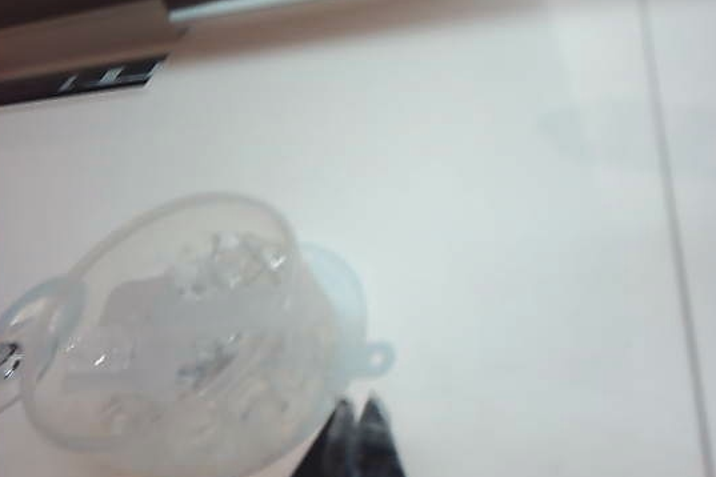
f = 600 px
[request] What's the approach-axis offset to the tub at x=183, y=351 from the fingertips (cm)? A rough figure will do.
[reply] 16
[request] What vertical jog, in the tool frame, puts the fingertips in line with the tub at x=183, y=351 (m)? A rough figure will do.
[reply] 0.16 down
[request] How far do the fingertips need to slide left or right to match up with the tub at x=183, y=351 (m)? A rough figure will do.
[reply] 0.12 left
